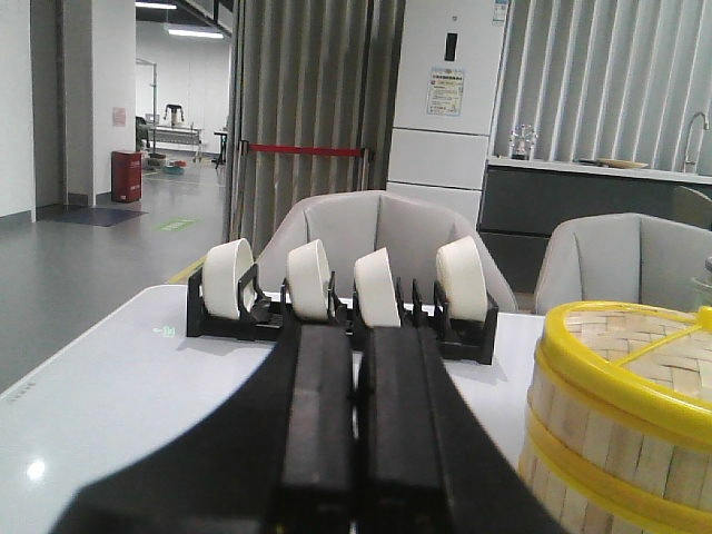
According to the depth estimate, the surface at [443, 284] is 74 centimeters from the camera.
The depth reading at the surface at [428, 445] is 8 centimeters.
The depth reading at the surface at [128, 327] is 72 centimeters.
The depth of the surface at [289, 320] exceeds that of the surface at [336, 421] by 64 centimeters.
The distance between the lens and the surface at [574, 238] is 111 centimeters.
